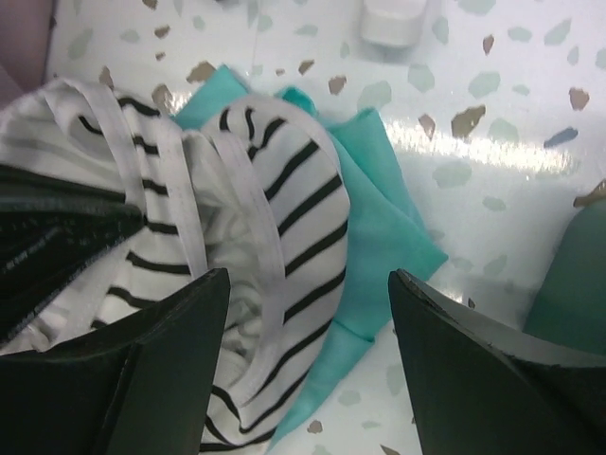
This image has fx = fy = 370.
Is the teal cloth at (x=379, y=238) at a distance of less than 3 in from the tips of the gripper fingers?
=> Yes
